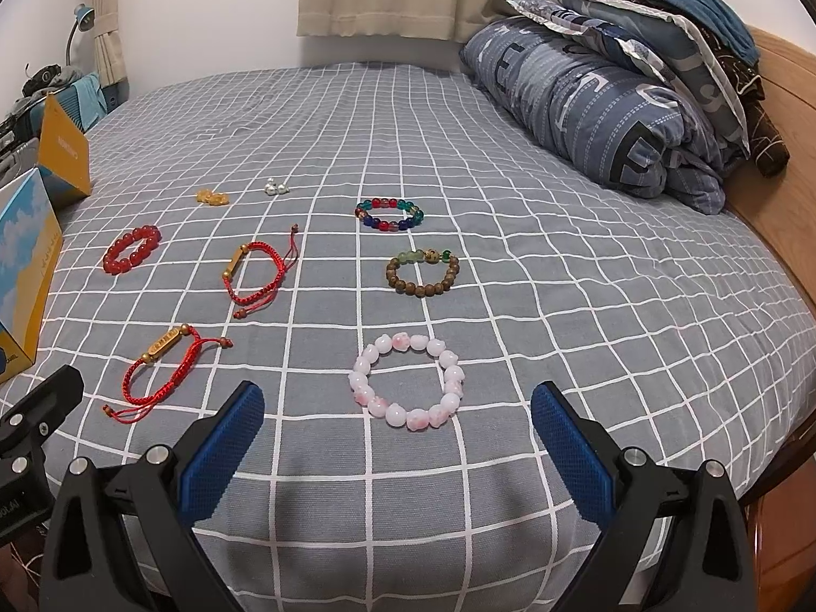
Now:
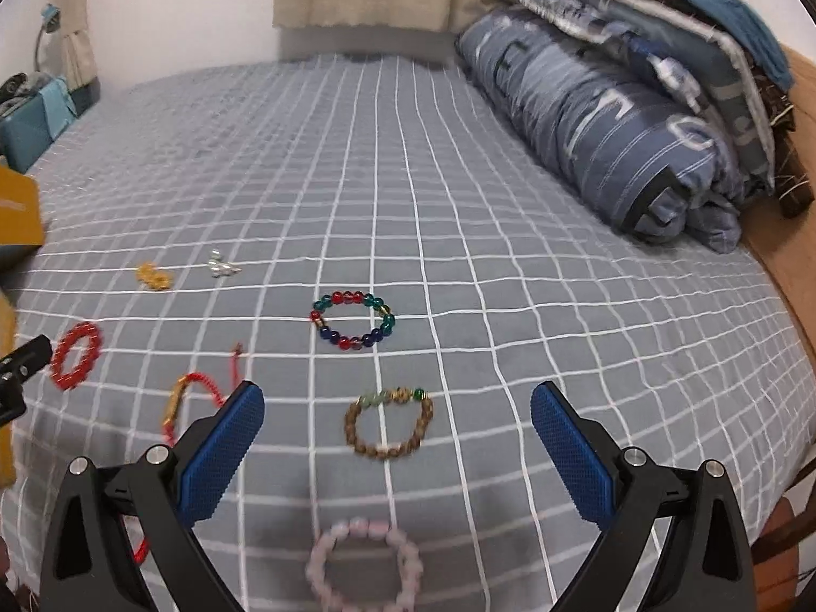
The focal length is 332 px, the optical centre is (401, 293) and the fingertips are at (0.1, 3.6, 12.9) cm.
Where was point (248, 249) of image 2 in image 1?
[298, 180]
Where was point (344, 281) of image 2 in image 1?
[380, 196]
